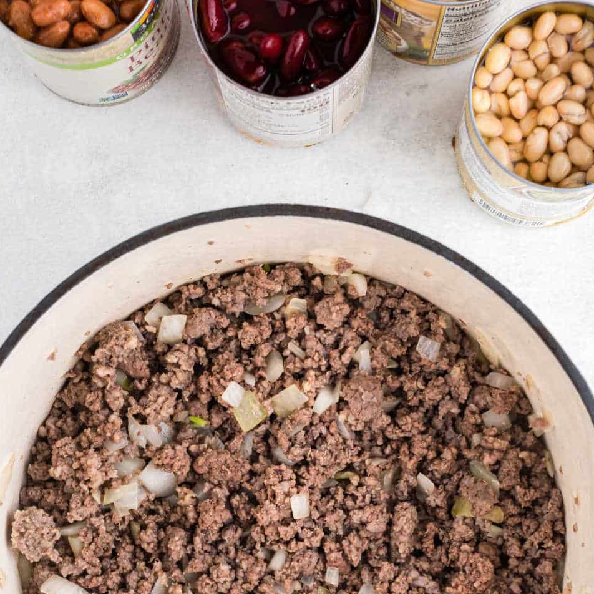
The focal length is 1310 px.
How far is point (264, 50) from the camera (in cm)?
52.5
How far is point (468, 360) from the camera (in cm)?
54.2
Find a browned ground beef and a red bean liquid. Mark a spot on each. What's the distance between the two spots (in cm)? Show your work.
Browned ground beef: at (261, 524), depth ≈ 54.1 cm
Red bean liquid: at (286, 16), depth ≈ 53.1 cm
Difference in the image plane ≈ 20.7 cm
Depth difference = 54.1 - 53.1 = 1.0 cm
Distance = sqrt(difference in the image plane^2 + depth difference^2) = sqrt(20.7^2 + 1.0^2) = 20.7 cm
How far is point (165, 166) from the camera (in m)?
0.58
